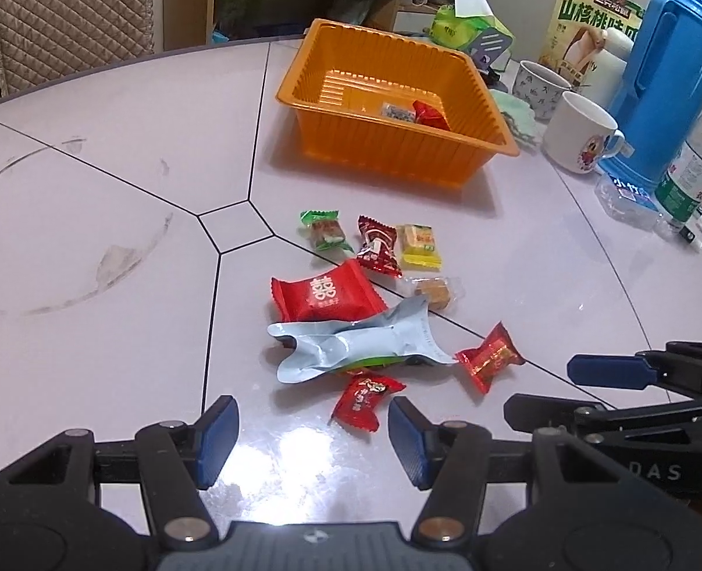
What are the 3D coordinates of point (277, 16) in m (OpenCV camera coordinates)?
(-0.236, -0.943, 1.295)

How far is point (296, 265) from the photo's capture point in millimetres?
307

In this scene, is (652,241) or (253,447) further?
(652,241)

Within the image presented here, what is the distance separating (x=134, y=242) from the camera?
11.38 inches

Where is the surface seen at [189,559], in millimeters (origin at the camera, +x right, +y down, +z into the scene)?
(-22, 39, 50)

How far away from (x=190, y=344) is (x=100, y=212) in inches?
5.81

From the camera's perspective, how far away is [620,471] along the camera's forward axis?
0.229 feet

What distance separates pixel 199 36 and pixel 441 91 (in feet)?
2.37

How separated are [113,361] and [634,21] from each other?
2.794 feet

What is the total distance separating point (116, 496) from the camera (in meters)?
0.18

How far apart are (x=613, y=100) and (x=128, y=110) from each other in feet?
2.12

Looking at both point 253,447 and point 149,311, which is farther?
point 149,311

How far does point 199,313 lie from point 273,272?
6.0cm

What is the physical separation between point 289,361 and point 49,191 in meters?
0.27

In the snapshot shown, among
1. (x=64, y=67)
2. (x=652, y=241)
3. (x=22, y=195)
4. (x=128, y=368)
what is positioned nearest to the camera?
(x=128, y=368)

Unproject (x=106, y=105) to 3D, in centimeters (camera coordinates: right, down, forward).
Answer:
(-26.9, -20.6, 40.0)

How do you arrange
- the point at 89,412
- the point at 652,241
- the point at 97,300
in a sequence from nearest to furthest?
1. the point at 89,412
2. the point at 97,300
3. the point at 652,241

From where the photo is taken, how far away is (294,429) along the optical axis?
0.23 m

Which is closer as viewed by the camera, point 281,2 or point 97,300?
point 97,300

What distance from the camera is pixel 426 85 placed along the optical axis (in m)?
0.54

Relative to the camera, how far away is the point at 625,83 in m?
0.46

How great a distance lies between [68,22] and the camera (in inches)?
29.48

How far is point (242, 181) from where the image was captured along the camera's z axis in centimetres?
35.4
